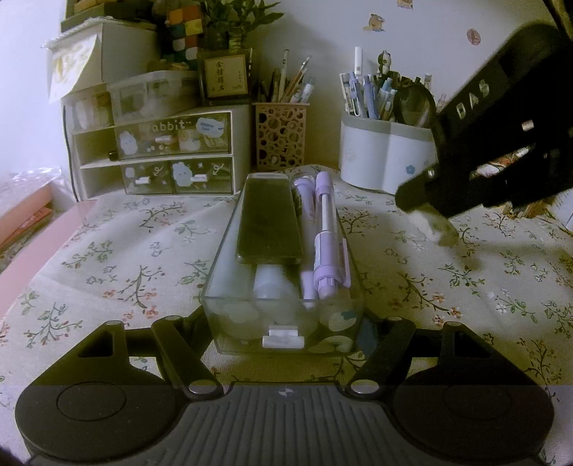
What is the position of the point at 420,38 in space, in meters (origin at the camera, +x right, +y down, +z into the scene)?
(0.214, -0.316, 0.322)

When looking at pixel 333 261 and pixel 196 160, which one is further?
pixel 196 160

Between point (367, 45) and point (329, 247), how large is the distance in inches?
14.83

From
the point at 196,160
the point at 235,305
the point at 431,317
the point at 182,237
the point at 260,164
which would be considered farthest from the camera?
the point at 260,164

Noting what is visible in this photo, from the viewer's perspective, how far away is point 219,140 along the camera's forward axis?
27.1cm

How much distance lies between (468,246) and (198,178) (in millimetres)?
290

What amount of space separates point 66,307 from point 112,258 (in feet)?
0.20

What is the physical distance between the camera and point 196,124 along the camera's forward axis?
0.26 metres

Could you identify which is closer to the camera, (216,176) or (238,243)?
(238,243)

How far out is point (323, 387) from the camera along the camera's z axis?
0.06 metres

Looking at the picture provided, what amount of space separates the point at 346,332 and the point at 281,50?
0.40m

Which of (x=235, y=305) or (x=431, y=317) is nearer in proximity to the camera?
(x=235, y=305)

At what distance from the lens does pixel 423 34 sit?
0.32 m

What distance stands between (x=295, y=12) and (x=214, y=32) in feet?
0.42

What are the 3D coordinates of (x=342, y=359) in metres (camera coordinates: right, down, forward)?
(0.029, 0.067, 0.133)

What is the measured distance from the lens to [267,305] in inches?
4.30

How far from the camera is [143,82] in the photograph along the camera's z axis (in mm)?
220

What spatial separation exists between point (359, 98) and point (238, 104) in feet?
0.50

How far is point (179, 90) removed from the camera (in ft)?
0.90

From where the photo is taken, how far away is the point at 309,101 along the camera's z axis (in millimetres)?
387

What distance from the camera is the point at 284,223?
149 mm

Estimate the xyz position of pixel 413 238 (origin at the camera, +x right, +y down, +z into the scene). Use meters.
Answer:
(0.118, 0.004, 0.238)

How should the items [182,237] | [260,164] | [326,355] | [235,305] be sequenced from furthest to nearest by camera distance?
[260,164]
[182,237]
[326,355]
[235,305]
